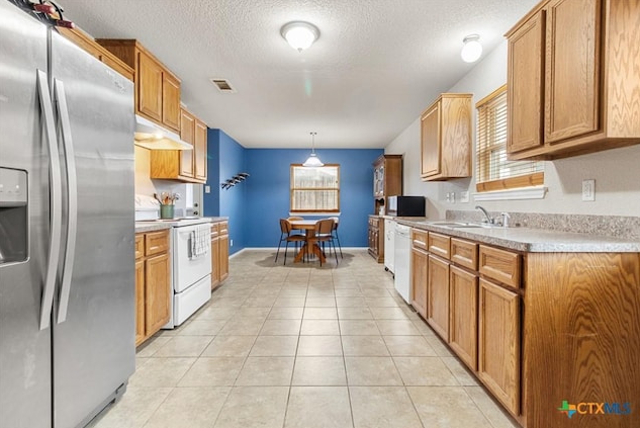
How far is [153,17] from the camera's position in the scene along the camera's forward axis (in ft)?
7.51

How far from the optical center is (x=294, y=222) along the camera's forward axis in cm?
598

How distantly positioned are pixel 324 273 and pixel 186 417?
3.32 m

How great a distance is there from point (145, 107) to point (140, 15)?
69 centimetres

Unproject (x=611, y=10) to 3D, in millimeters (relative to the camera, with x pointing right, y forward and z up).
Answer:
(1272, 1325, 888)

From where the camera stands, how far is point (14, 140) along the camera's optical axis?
1.05 metres

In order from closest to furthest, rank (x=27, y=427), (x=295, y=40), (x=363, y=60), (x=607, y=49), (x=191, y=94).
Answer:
1. (x=27, y=427)
2. (x=607, y=49)
3. (x=295, y=40)
4. (x=363, y=60)
5. (x=191, y=94)

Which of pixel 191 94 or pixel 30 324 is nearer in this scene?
pixel 30 324

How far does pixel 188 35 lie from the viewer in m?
2.52

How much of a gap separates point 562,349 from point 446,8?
2.20 meters

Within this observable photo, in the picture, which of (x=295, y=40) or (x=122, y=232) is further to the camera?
(x=295, y=40)

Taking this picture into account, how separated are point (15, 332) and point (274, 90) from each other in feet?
10.8

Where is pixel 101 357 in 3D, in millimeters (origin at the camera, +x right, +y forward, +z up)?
(-1048, 1469, -689)

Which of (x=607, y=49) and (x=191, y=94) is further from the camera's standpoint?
(x=191, y=94)

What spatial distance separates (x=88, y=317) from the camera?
1385mm

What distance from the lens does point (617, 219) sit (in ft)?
5.06

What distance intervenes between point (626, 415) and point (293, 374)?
1621mm

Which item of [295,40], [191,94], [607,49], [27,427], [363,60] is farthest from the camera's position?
[191,94]

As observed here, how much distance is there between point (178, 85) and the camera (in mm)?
3283

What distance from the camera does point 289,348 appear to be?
2.26 meters

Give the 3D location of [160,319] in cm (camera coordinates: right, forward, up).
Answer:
(-128, 246, -85)

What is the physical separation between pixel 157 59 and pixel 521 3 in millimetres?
3031

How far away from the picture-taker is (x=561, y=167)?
196cm
